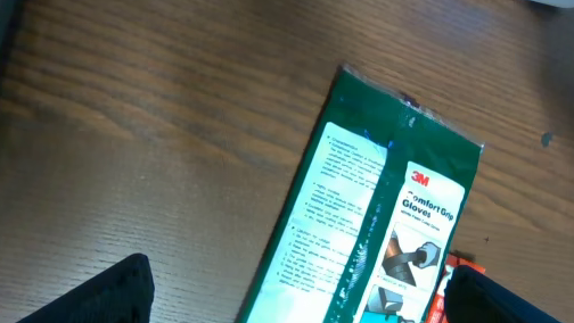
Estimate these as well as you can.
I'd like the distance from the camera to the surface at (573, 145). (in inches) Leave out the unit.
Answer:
13.3
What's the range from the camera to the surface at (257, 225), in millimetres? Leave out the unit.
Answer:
261
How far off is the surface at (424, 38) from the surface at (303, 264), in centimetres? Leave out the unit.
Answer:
20.6
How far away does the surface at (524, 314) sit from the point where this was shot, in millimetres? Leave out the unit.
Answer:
67
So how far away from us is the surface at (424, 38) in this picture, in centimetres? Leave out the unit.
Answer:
30.0
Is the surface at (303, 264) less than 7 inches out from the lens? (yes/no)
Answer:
no
